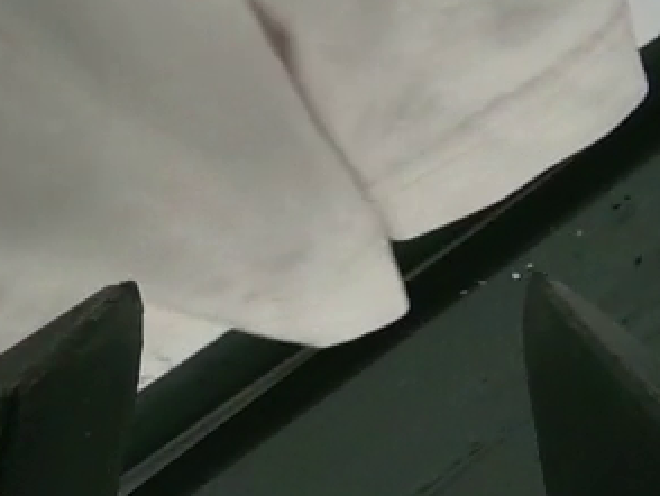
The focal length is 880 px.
Would you say pixel (x=418, y=481) is behind pixel (x=521, y=79), depth-wise, from the camera's view?
Answer:
yes
Pixel (x=57, y=3) or pixel (x=21, y=295), which one's closer?
Answer:
pixel (x=57, y=3)
For this image, determine the depth of pixel (x=353, y=19).
Answer:
8.0 inches
Between pixel (x=326, y=492) and pixel (x=263, y=5), which is at greater depth?
Answer:
pixel (x=326, y=492)
